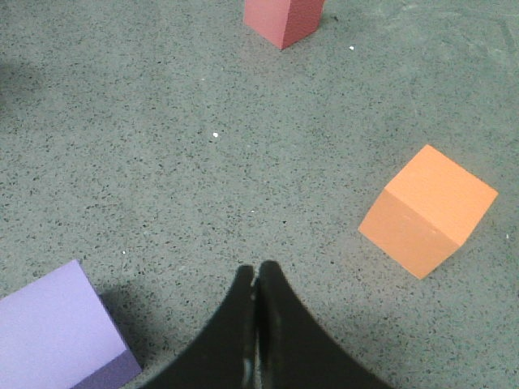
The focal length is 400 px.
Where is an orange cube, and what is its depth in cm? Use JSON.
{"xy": [426, 212], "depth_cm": 26.6}
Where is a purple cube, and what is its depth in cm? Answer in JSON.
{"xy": [62, 342], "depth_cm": 19.8}
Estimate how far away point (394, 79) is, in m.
0.437
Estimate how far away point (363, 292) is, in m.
0.295
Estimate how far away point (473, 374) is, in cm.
27.2
